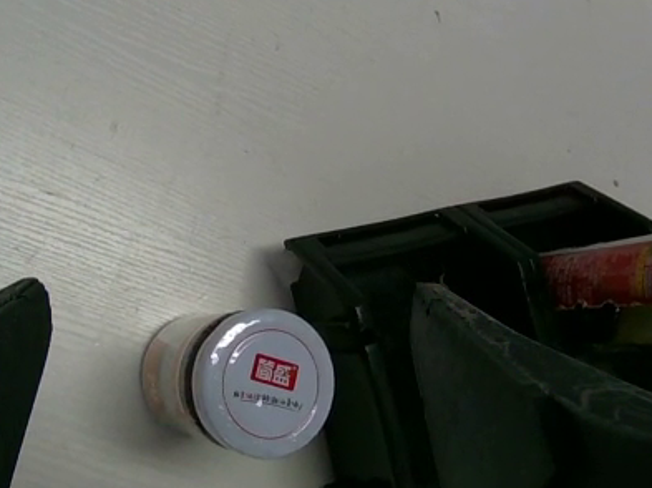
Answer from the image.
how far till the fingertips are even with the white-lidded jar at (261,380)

4 cm in the pointing direction.

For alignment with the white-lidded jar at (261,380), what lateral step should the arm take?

Close to 1 cm to the right.

